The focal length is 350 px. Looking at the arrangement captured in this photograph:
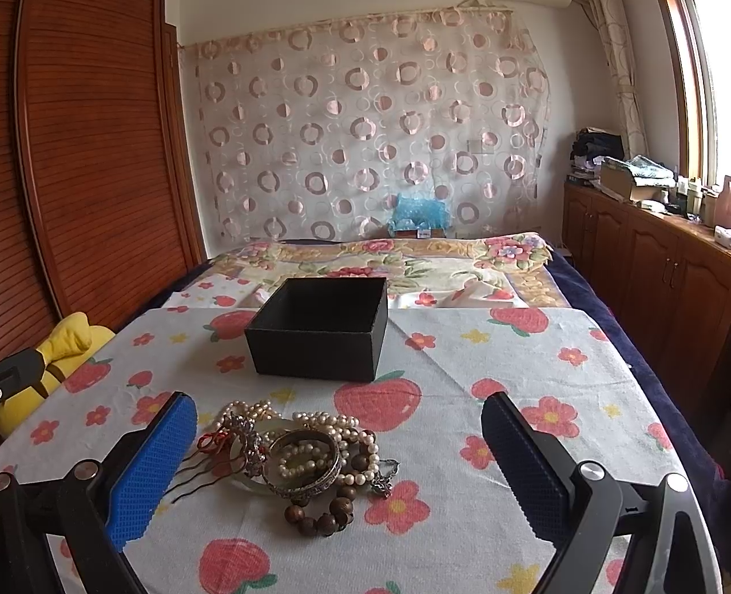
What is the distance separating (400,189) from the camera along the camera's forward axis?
213.6 cm

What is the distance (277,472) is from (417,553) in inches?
4.61

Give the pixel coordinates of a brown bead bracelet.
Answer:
(326, 521)

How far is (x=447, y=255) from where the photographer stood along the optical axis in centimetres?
139.3

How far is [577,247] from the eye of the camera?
187.6 centimetres

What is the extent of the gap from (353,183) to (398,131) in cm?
43.3

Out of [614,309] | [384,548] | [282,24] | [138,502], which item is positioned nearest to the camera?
[138,502]

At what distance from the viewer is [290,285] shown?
0.435 m

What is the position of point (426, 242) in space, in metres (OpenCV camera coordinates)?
(0.265, -0.234, 1.486)

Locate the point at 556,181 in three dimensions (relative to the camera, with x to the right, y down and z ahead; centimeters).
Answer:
(124.5, -73.7, 194.8)

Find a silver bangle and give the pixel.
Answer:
(306, 463)

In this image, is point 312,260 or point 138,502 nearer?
point 138,502

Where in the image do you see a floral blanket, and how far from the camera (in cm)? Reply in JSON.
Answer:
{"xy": [386, 262], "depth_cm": 139.3}

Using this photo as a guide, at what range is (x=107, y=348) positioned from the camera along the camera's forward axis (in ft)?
1.355

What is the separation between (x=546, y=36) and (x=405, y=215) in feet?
5.169

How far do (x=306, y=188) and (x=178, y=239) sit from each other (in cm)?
104.4

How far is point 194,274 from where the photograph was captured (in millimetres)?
1279

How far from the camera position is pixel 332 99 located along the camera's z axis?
1901mm

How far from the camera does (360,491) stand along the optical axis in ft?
0.734

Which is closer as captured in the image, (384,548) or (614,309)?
(384,548)
